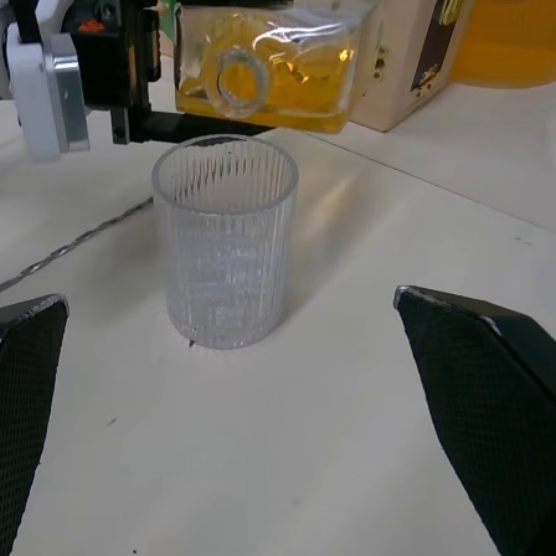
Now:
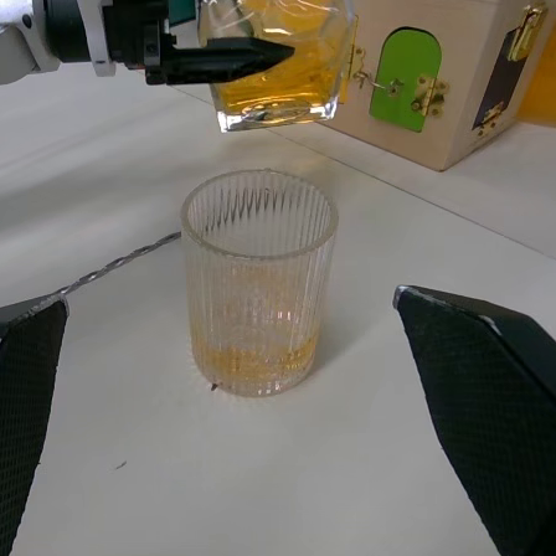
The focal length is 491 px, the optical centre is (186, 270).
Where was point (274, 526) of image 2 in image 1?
[259, 459]
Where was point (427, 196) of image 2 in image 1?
[374, 156]
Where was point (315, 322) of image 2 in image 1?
[282, 274]
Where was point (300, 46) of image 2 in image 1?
moved
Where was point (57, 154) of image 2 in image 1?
[13, 134]
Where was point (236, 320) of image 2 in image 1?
[210, 276]
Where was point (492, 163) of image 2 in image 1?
[430, 122]
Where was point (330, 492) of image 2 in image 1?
[306, 424]
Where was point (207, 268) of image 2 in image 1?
[181, 228]
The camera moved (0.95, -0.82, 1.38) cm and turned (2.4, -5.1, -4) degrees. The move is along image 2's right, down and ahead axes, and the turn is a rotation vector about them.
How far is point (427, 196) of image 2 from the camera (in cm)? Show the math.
In image 1: (374, 156)
Lens distortion: small
With the camera's turn undone = (374, 156) rotated by (-2.4, 5.1, 4) degrees = (431, 189)
Disparity in y = 189 - 196 = -7 px, too small to triangulate
Depth ~ 36.7 cm
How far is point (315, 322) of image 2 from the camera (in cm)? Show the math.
In image 1: (282, 274)
Lens distortion: small
With the camera's turn undone = (282, 274) rotated by (-2.4, 5.1, 4) degrees = (327, 303)
Disparity in y = 303 - 322 = -19 px
Pixels from centre = 303 - 270 = 33 px
Depth = (focal length * move down - pixels from centre * move ahead) / disparity = (491 * (-0.82) - 33 * 1.38) / (-19) = (-402.62 - 45.54) / (-19) = -448.16 / (-19) = 23.6 cm
